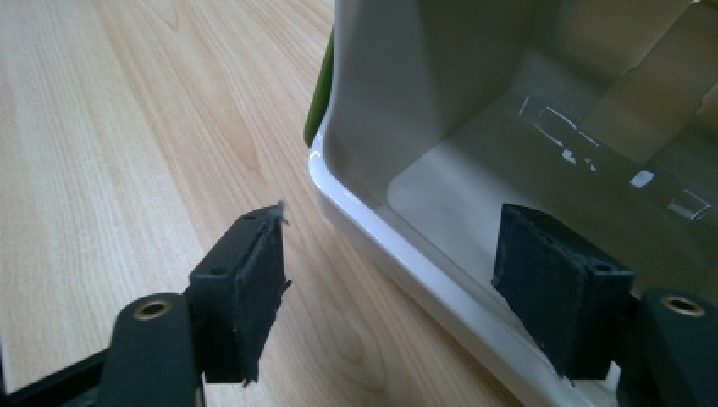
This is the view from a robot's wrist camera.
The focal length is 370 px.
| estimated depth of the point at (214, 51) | 24 centimeters. |
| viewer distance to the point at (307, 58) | 24 centimeters. |
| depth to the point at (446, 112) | 17 centimeters. |
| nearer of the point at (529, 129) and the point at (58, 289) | The point at (58, 289). |
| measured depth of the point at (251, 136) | 20 centimeters. |
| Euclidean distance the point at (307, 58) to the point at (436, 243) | 15 centimeters. |
